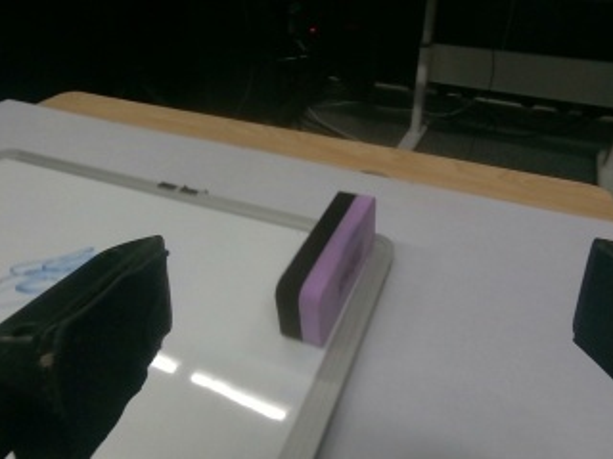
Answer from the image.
Kindly provide the distance between the eraser located at (330, 262) and the surface at (238, 268). Report lengths in cm.
Answer: 9.9
Which has the larger depth value, the surface at (328, 217) or the eraser located at (330, 262)?
Answer: surface at (328, 217)
What's the as-the-crow-flies distance from the surface at (328, 217) to the surface at (458, 64) (cm)?
Answer: 151.7
